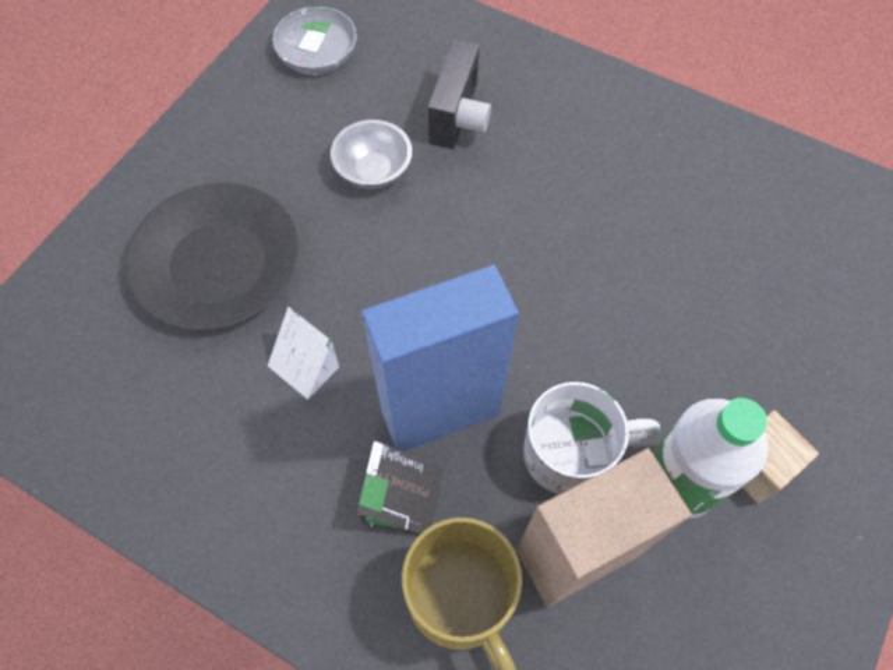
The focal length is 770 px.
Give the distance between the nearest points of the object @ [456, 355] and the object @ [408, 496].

0.2 in

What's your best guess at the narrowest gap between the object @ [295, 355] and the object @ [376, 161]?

6.3 in

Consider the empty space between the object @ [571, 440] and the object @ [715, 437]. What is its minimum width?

0.2 in

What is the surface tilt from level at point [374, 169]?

0°

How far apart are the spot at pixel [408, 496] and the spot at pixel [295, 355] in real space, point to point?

6.3 in

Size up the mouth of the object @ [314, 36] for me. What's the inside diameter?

3.5 in

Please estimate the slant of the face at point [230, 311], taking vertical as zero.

63°

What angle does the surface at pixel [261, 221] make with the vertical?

63°

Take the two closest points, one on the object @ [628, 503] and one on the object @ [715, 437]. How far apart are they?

1.4 in

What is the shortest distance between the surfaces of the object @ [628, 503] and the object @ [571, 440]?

0.5 in

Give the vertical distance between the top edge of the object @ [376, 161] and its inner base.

1.0 in

